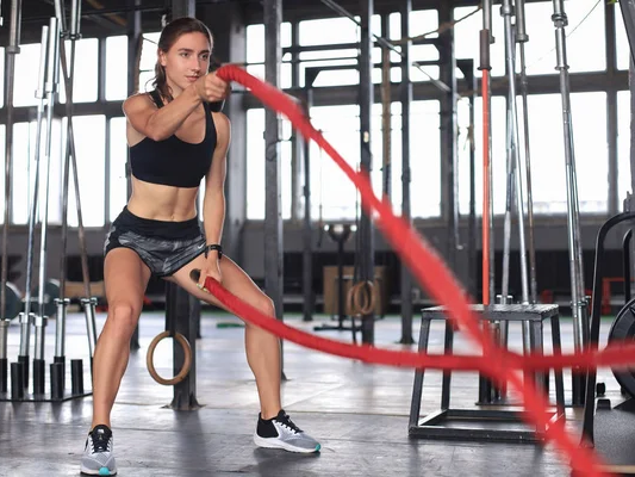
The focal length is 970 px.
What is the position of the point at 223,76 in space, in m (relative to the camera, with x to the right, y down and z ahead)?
(-0.21, -0.36, 2.17)

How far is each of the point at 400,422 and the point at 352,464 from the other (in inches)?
34.4

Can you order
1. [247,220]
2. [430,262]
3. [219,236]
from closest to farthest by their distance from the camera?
[430,262]
[219,236]
[247,220]

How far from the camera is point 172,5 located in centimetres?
429

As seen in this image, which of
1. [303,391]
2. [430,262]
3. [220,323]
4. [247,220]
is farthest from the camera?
[247,220]

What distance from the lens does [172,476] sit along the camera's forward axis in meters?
2.77

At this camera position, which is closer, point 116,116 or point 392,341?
point 392,341

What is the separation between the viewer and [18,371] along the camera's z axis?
4.43 m

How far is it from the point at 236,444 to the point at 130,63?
4860 mm

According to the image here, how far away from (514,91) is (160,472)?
7.08ft

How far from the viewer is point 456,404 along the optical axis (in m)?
4.31

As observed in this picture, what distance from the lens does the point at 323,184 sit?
14.5 meters

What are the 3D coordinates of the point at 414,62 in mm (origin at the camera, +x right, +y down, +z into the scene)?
(820, -1492, 8252)

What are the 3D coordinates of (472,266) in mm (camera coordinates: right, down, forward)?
(1449, 262, 9082)

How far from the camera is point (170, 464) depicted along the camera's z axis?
2947 millimetres

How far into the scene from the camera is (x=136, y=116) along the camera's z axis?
288cm

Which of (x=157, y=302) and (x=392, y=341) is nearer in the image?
(x=392, y=341)

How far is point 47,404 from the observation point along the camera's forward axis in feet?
14.0

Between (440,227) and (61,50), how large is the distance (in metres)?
9.65

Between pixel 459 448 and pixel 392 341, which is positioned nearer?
pixel 459 448

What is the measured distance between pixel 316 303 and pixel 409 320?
5.96 meters

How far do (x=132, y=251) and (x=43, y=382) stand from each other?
1730 millimetres

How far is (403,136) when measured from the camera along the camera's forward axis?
7.70 m
